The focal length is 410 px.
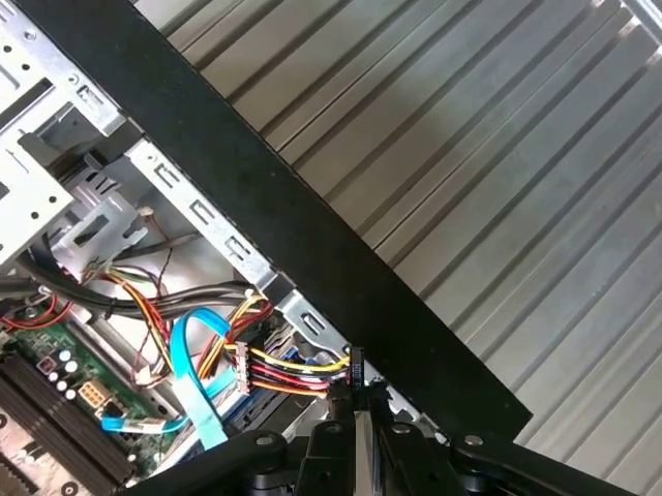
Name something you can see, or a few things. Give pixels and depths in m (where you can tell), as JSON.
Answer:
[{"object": "light-blue flat cable", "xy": [200, 392]}, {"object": "green motherboard", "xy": [40, 424], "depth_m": 0.304}, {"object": "small black plug", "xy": [355, 369], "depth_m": 0.164}]

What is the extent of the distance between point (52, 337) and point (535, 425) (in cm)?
41.8

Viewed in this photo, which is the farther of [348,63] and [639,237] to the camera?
[639,237]

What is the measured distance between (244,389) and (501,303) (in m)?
0.277

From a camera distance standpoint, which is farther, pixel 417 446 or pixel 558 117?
pixel 558 117

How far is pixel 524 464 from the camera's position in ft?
0.321

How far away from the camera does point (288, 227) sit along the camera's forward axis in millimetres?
179

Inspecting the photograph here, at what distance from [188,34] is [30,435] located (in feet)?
1.135

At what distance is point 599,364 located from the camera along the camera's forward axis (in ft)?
1.250

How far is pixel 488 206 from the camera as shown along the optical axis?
0.375 metres

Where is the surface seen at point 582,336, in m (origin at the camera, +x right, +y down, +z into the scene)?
(0.237, 0.078, 0.381)

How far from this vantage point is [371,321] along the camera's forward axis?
0.594 feet

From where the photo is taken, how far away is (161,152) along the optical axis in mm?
178

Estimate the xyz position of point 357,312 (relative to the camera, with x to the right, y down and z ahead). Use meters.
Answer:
(0.012, 0.026, 0.181)

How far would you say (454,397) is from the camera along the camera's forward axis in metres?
0.183

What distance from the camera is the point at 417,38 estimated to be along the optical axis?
37.4 centimetres

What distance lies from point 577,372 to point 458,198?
0.198 m
